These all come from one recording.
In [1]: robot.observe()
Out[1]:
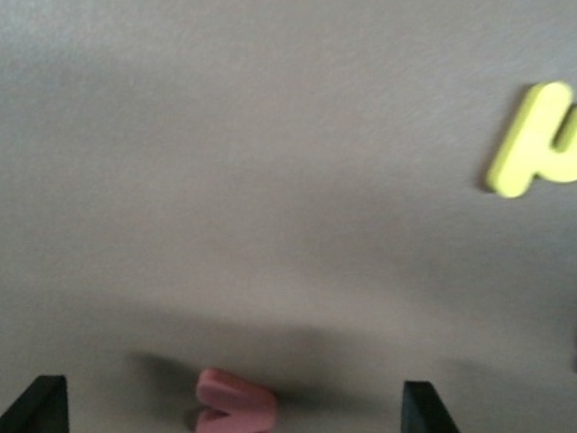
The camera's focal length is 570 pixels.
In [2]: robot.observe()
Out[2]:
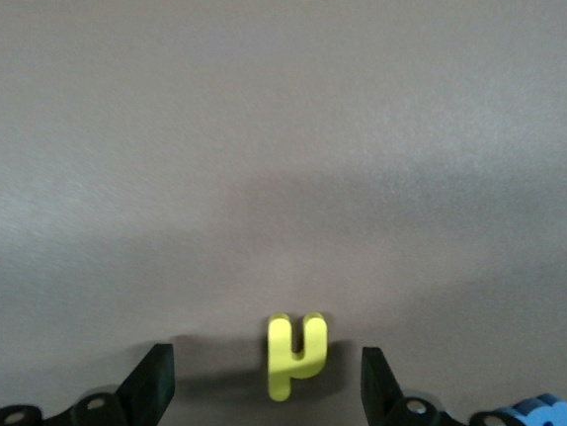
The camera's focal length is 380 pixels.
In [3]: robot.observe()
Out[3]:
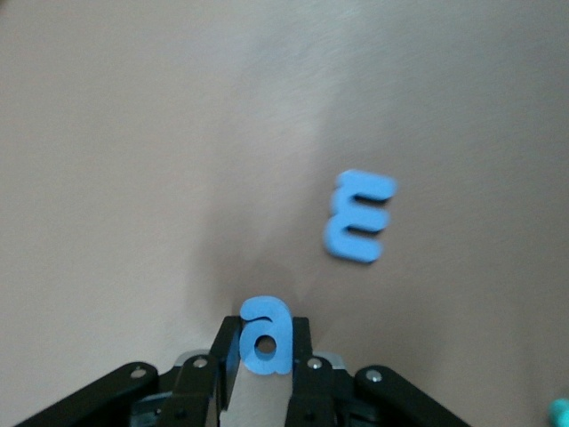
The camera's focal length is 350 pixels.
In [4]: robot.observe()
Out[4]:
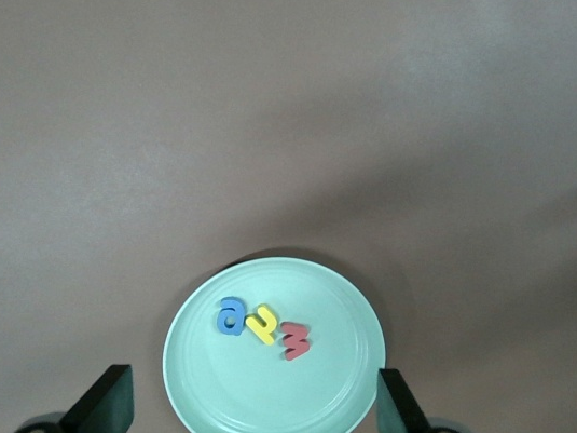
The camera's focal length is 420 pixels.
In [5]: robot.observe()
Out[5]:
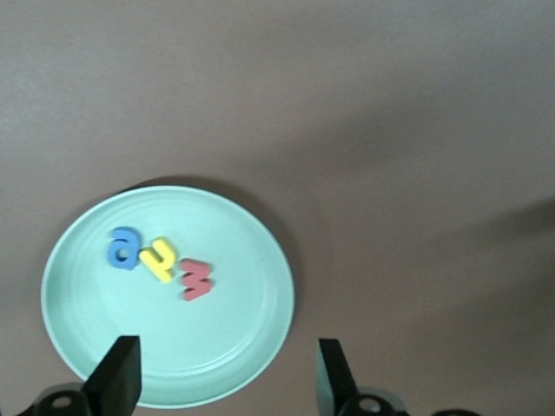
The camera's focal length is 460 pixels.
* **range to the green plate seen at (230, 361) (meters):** 0.401
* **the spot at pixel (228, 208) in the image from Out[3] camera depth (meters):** 0.160
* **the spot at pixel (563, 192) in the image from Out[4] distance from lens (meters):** 0.399
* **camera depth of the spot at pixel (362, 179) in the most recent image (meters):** 0.382
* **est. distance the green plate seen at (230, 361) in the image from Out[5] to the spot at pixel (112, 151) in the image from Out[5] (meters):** 0.205
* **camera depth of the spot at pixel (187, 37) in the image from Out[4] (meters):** 0.346
